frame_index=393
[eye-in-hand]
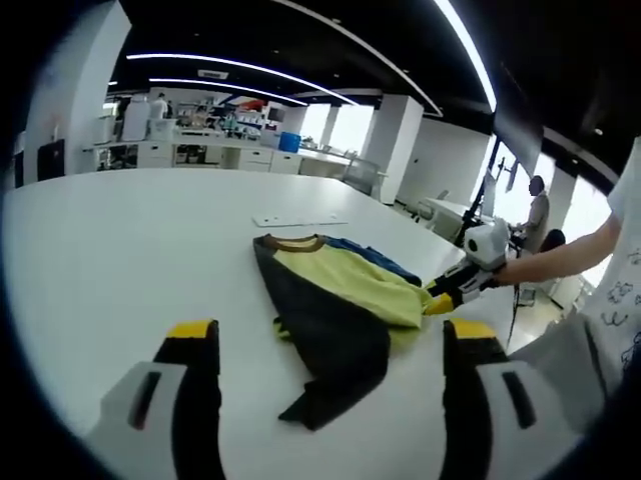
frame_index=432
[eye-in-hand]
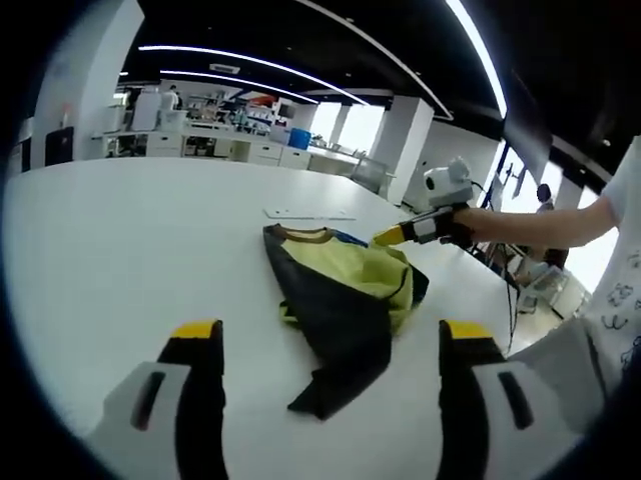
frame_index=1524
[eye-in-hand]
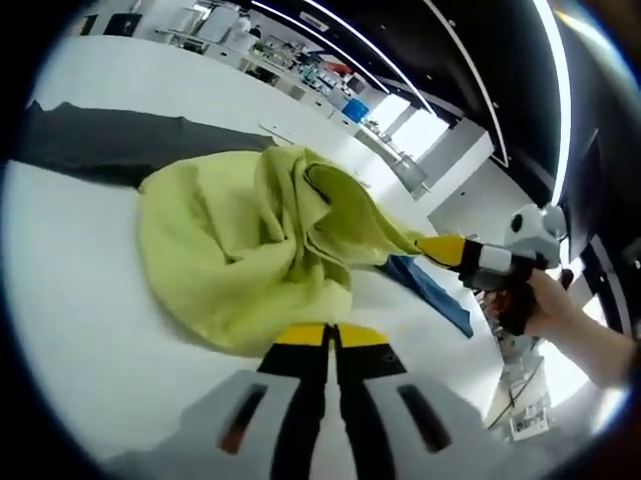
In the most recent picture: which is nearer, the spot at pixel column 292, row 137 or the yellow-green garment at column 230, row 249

yellow-green garment at column 230, row 249

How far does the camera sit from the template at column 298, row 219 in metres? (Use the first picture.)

0.59

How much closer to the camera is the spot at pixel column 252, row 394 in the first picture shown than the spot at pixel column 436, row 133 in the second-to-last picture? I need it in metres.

4.39

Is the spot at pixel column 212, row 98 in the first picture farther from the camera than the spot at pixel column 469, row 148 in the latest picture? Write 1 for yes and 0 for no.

1

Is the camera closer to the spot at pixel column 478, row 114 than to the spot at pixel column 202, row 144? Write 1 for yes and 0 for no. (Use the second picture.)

1

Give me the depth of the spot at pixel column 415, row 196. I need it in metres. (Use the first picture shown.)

5.08

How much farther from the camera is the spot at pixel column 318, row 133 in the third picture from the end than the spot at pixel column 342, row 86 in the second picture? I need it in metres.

1.36

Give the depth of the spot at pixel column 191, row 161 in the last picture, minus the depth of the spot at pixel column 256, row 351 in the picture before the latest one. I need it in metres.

-0.03

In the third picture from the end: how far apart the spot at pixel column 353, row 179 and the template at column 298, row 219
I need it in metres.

2.64

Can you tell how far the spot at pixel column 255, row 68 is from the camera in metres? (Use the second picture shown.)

4.42

